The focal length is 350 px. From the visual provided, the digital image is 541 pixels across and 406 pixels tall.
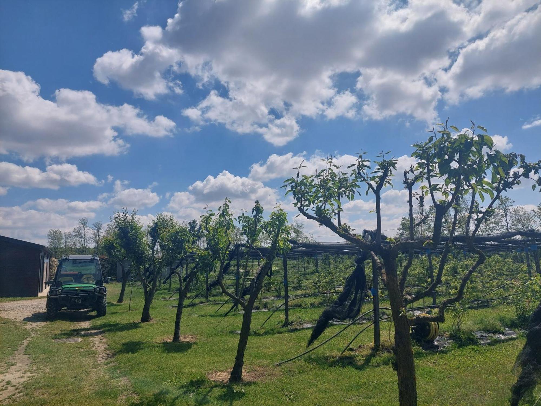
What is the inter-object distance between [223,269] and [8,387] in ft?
16.3

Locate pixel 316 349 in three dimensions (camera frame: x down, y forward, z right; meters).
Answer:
(3.58, 8.59, 1.13)

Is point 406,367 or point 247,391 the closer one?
point 406,367

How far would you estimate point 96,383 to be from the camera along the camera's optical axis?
21.4 ft

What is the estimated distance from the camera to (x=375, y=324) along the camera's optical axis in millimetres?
8438

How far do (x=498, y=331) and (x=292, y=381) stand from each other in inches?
259

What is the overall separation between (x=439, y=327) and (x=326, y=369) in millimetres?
4636

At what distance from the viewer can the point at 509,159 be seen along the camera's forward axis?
395 cm

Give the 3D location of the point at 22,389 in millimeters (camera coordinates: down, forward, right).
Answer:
(3262, 6137, -4344)

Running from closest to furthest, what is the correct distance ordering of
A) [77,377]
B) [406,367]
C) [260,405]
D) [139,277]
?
[406,367], [260,405], [77,377], [139,277]

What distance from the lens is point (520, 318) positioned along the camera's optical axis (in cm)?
1024

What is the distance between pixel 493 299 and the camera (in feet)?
40.5

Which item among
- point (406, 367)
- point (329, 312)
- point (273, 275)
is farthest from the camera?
point (273, 275)

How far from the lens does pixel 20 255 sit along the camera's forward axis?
23.9 meters

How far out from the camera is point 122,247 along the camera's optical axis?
14984 millimetres

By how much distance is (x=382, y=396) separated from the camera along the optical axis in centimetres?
566

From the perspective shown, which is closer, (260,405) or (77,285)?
(260,405)

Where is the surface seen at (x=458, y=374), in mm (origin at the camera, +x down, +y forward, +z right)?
(3220, 6574, 3541)

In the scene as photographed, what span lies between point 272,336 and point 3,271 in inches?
865

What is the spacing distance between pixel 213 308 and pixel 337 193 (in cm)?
1410

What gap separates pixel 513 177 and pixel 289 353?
251 inches

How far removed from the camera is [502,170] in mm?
3672

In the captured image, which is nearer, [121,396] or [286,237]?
[121,396]
